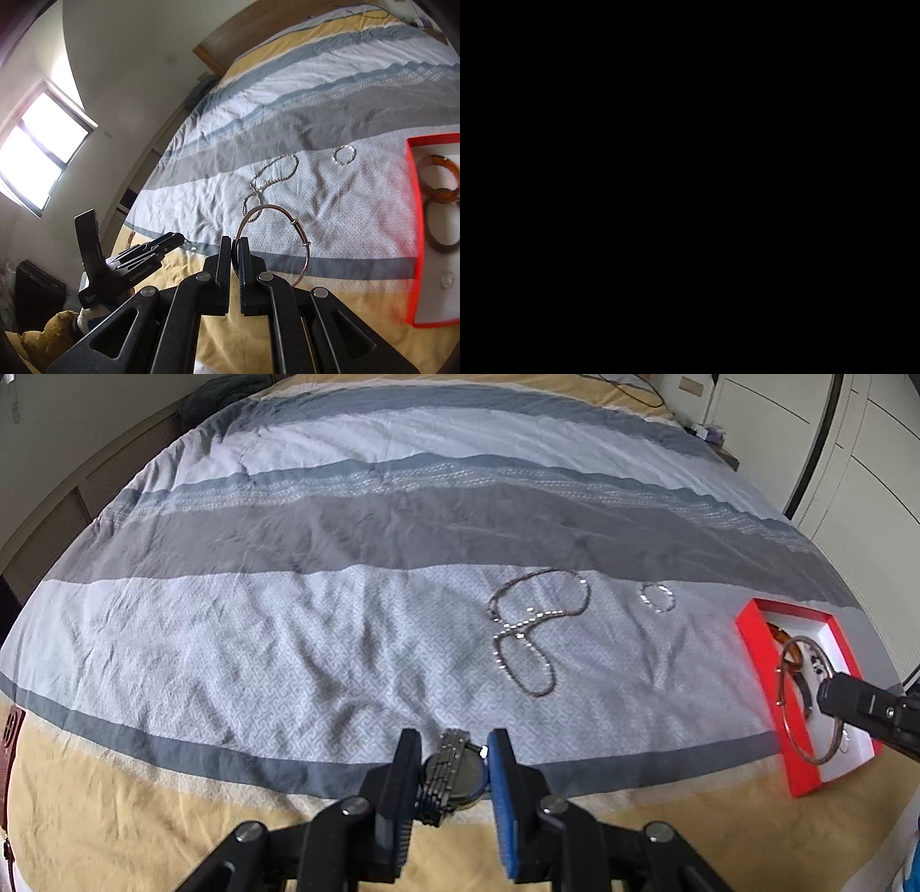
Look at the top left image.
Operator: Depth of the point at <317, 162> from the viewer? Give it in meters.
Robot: Approximately 0.258 meters
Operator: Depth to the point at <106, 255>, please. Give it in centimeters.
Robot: Approximately 112.8 centimeters
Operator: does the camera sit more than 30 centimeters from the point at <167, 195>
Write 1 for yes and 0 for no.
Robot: 1
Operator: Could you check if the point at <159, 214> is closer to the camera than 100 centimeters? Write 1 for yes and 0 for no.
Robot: 1
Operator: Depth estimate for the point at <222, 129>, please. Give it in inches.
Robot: Approximately 24.4 inches
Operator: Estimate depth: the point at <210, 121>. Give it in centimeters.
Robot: Approximately 78.9 centimeters
